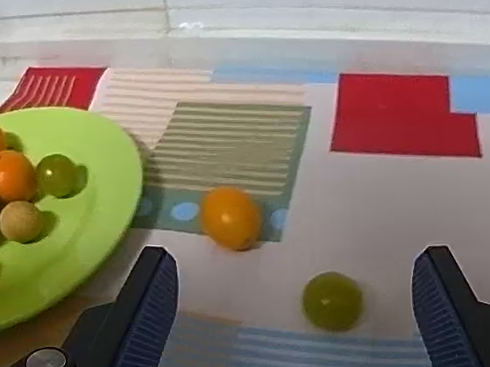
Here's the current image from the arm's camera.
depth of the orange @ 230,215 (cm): 29.0
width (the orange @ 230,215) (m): 0.038
